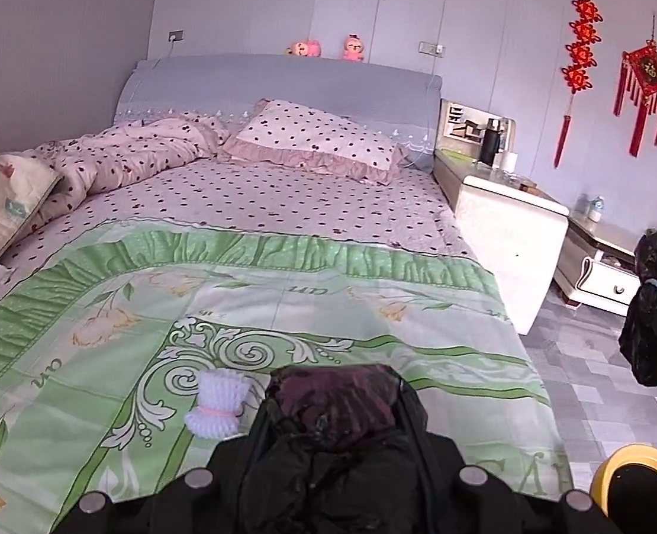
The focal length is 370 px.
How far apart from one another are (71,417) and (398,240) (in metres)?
0.800

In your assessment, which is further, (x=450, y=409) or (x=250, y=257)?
(x=250, y=257)

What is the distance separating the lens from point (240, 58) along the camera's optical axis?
196.9 centimetres

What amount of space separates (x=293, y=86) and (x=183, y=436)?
77.66 inches

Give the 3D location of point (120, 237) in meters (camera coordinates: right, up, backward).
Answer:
(-0.486, 0.085, -0.755)

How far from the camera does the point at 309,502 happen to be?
67mm

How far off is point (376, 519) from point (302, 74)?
2.195m

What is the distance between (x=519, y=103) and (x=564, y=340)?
1516 millimetres

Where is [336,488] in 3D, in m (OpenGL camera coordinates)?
(0.002, -0.049, -0.071)

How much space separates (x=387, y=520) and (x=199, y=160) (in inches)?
69.74

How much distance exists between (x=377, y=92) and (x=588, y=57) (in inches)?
61.70

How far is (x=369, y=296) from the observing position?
0.637 metres

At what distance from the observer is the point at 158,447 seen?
1.035 feet

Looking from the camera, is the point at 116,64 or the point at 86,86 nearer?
the point at 86,86

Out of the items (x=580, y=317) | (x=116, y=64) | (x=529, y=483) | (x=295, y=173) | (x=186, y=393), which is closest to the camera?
(x=529, y=483)

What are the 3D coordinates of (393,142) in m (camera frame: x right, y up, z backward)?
(0.331, 0.648, -1.790)

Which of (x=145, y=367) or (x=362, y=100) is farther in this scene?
(x=362, y=100)

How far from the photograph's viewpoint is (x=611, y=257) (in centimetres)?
167.1

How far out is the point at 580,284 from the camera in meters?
1.721

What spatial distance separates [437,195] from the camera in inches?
55.84

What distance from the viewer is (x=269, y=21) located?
1989 mm

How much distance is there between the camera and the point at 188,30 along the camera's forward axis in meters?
2.047

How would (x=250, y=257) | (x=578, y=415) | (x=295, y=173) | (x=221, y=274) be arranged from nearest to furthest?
(x=221, y=274), (x=250, y=257), (x=578, y=415), (x=295, y=173)
